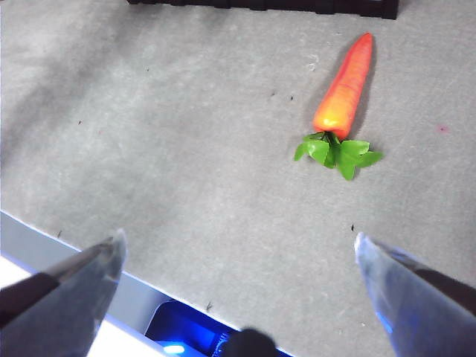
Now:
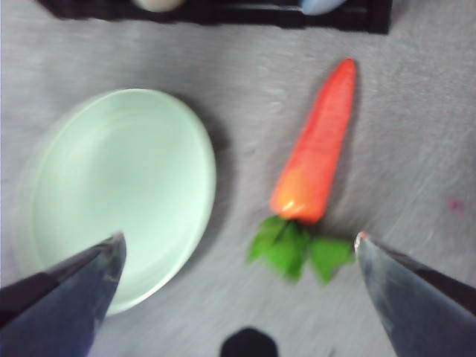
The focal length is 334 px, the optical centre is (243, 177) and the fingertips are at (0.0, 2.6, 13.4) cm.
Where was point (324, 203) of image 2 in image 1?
[351, 123]
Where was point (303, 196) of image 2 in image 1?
[336, 116]
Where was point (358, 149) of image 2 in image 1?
[374, 94]
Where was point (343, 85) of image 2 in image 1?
[364, 49]
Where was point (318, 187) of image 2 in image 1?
[347, 111]
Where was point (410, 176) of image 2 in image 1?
[411, 111]
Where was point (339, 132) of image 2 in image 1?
[361, 78]
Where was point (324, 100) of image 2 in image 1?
[350, 58]
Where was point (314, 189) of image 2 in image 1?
[344, 111]
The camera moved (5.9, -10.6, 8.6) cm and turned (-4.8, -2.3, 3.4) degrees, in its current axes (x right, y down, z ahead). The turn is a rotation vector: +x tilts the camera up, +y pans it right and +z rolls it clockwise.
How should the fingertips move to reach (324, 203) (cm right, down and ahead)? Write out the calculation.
In image 1: (351, 123)
Lens distortion: small
Without the rotation = (351, 123) rotated by (4.8, 2.3, -3.4) degrees = (364, 86)
Shift in y = 86 - 203 = -117 px
Pixels from centre = 86 - 177 = -91 px
Depth = (focal length * move down - pixels from centre * move ahead) / shift = (334 * (-10.6) - (-91) * 8.6) / (-117) = (-3540.4 - (-782.6)) / (-117) = -2757.8 / (-117) = 23.6 cm
Right of the camera = (x - centre x) * depth / focal length = (324 - 243) * 23.6 / 334 = 5.7 cm
Down from the camera = (y - centre y) * depth / focal length = (203 - 177) * 23.6 / 334 = 1.8 cm
From the fingertips = (right, down, depth) - fingertips = (5.7, 1.8, 23.6) - (0.0, 2.6, 13.4) = (5.7, -0.8, 10.2) cm
Would closing now pinch that exact spot? no
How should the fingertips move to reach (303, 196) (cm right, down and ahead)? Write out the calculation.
In image 1: (336, 116)
Lens distortion: small
Without the rotation = (336, 116) rotated by (4.8, 2.3, -3.4) degrees = (348, 80)
Shift in y = 80 - 196 = -116 px
Pixels from centre = 80 - 177 = -97 px
Depth = (focal length * move down - pixels from centre * move ahead) / shift = (334 * (-10.6) - (-97) * 8.6) / (-116) = (-3540.4 - (-834.2)) / (-116) = -2706.2 / (-116) = 23.3 cm
Right of the camera = (x - centre x) * depth / focal length = (303 - 243) * 23.3 / 334 = 4.2 cm
Down from the camera = (y - centre y) * depth / focal length = (196 - 177) * 23.3 / 334 = 1.3 cm
From the fingertips = (right, down, depth) - fingertips = (4.2, 1.3, 23.3) - (0.0, 2.6, 13.4) = (4.2, -1.3, 9.9) cm
Would closing now pinch that exact spot? no
